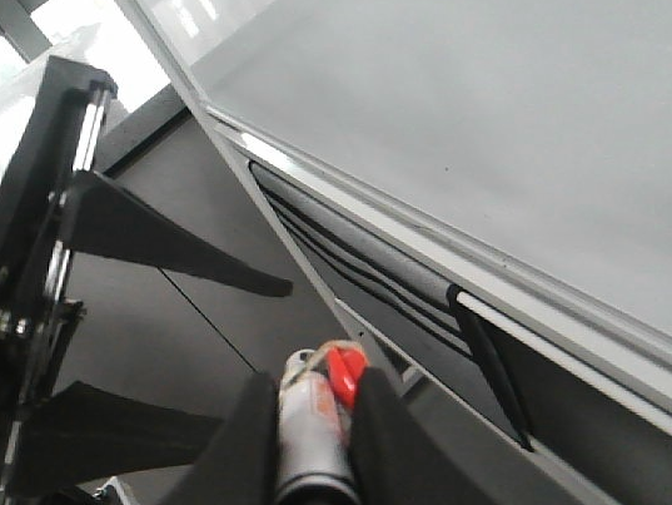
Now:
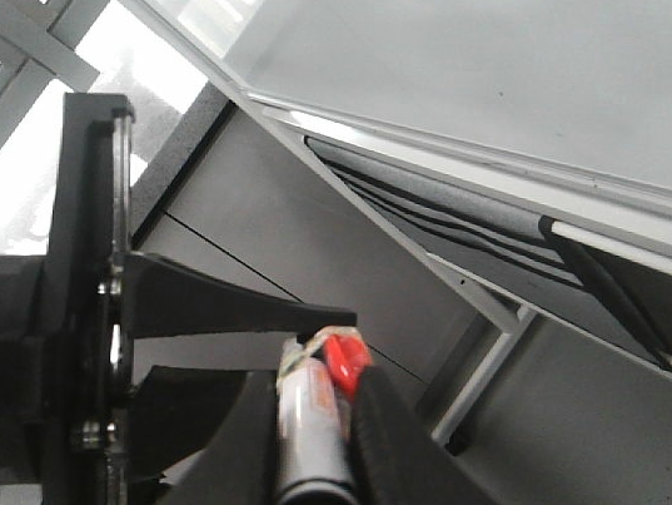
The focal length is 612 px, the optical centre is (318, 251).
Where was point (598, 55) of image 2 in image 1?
[534, 158]
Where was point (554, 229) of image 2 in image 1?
[459, 299]
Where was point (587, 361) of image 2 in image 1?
[456, 431]
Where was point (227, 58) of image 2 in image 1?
[193, 68]
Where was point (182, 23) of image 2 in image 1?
[160, 24]
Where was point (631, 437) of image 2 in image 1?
out of view
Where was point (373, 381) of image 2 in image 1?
on the gripper
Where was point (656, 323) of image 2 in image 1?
[525, 404]
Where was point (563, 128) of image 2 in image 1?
[490, 211]
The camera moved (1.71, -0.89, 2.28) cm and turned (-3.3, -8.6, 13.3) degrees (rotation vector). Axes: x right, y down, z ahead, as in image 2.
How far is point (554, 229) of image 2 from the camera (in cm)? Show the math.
In image 1: (459, 299)
Lens distortion: small
With the camera's turn undone = (459, 299) rotated by (3.3, 8.6, -13.3) degrees = (563, 219)
Shift in y = 219 − 229 = -10 px
Pixels from centre = 219 − 251 = -32 px
Depth = (focal length × move down − pixels from centre × move ahead) ÷ shift = (612 × (-0.89) − (-32) × 2.28) ÷ (-10) = (-544.68 − (-72.96)) ÷ (-10) = -471.72 ÷ (-10) = 47.2 cm
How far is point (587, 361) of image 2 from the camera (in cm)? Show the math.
In image 1: (456, 431)
Lens distortion: small
With the camera's turn undone = (456, 431) rotated by (3.3, 8.6, -13.3) degrees = (589, 353)
Shift in y = 353 − 361 = -8 px, too small to triangulate
Estimated depth ≈ 113.3 cm
